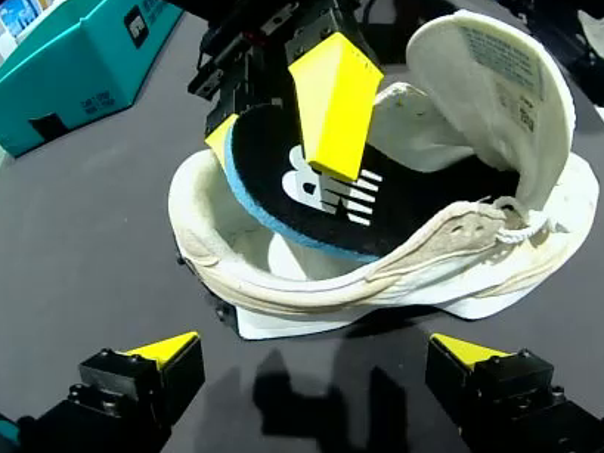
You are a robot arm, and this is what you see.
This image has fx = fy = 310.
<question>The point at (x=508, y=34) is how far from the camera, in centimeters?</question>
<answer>About 6.1 centimeters from the camera.</answer>
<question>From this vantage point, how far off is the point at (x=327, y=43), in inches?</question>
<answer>Estimated at 3.3 inches.</answer>
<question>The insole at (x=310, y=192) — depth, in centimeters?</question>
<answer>About 10.7 centimeters from the camera.</answer>
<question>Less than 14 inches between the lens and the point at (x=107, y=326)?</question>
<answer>Yes</answer>
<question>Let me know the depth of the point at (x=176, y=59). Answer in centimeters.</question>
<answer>Somewhere near 38.0 centimeters.</answer>
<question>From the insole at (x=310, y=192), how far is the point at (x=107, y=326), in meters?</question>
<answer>0.222 meters or so.</answer>
